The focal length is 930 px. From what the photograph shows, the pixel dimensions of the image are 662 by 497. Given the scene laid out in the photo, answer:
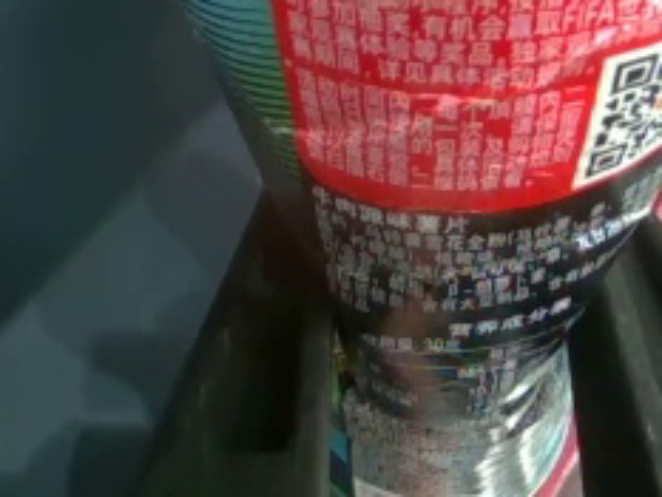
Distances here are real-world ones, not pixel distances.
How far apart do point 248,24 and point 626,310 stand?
4.9cm

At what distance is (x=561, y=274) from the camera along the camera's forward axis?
80 mm

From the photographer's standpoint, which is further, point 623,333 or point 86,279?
point 86,279

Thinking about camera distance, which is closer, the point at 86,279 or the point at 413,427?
the point at 413,427

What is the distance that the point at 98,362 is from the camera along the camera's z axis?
266 millimetres

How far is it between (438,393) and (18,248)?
216 mm

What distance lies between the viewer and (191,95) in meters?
0.31

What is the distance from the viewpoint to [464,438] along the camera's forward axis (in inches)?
4.23

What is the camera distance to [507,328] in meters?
0.09

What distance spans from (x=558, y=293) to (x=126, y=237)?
0.22 meters

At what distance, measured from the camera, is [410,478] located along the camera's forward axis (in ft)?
0.39

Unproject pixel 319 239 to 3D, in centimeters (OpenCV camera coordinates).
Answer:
(-0.1, -0.1, 8.2)

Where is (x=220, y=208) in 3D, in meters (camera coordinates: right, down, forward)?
(-0.034, -0.012, 0.287)

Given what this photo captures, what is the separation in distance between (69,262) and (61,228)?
12mm

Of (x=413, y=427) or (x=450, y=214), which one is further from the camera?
(x=413, y=427)

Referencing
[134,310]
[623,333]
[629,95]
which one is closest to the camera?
[629,95]

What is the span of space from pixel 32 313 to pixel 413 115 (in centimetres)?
23.3

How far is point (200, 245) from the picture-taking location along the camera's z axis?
0.28m

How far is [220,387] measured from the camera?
0.08 metres

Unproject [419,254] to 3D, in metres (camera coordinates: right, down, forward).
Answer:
(0.007, 0.000, 0.075)

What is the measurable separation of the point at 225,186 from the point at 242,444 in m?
0.21

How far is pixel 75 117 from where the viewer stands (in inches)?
12.07

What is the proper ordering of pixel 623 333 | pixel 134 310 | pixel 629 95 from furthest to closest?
pixel 134 310, pixel 623 333, pixel 629 95
